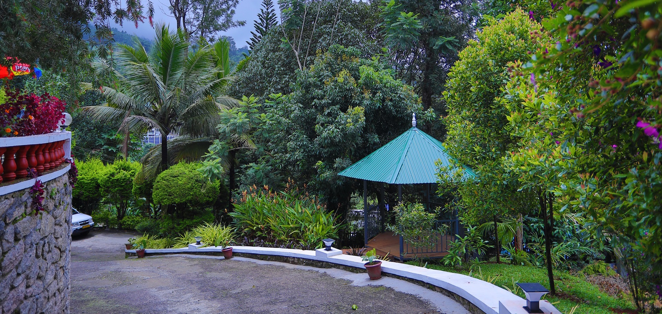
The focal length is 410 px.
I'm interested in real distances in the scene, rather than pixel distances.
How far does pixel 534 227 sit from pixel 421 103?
532 cm

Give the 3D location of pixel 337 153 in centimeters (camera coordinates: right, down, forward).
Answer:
(18, -9, 1205)

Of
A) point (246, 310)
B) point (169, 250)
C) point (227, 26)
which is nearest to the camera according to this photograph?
point (246, 310)

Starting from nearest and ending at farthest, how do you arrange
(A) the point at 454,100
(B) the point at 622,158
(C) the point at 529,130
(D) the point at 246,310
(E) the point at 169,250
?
(B) the point at 622,158
(C) the point at 529,130
(D) the point at 246,310
(A) the point at 454,100
(E) the point at 169,250

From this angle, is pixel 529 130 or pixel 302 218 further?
pixel 302 218

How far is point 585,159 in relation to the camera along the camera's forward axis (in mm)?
2895

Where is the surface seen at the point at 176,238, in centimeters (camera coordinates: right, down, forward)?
(-502, 265, 1323)

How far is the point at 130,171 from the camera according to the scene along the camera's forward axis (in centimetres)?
1891

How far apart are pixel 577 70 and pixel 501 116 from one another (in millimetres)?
4268

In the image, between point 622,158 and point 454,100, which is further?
point 454,100

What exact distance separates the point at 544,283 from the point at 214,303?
16.6 feet

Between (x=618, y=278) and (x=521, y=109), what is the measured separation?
404 cm

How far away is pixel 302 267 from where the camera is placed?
852 centimetres

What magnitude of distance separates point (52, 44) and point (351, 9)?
13101 millimetres

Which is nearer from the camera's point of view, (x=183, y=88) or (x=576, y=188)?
(x=576, y=188)

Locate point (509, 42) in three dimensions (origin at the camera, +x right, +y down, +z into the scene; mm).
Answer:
(3049, -1950, 6949)

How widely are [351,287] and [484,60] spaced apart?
14.8 feet

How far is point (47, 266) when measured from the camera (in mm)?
4586

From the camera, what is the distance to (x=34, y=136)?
4211 mm

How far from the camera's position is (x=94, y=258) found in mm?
12852

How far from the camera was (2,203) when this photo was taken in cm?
362

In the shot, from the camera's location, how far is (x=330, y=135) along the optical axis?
11.4 metres

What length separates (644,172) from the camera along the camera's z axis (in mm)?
2182
